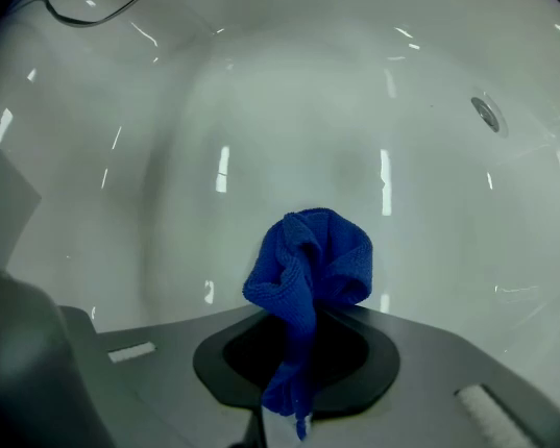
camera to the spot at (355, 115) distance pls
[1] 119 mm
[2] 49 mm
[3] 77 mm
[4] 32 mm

1

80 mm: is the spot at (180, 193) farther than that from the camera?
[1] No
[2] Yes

2

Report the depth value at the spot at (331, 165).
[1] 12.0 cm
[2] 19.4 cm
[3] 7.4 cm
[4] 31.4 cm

1

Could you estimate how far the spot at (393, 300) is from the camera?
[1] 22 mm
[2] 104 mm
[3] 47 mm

2

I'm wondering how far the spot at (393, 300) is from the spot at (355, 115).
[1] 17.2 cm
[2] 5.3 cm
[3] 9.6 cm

1

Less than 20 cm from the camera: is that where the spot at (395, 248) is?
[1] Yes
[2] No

1

